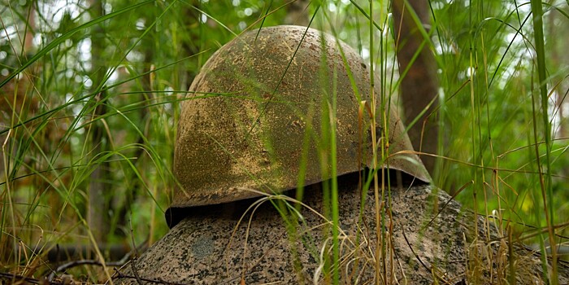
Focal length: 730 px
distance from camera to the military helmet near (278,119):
77.4 centimeters
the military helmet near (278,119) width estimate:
22.5 centimeters
